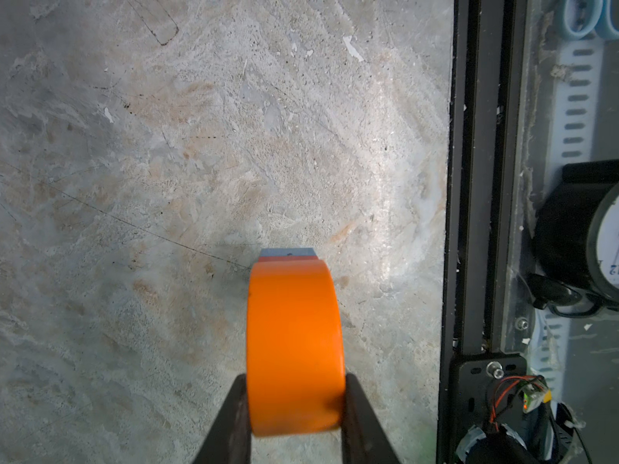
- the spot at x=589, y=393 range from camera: 0.287 m
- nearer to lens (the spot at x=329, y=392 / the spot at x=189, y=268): the spot at x=329, y=392
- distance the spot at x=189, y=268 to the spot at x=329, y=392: 0.187 m
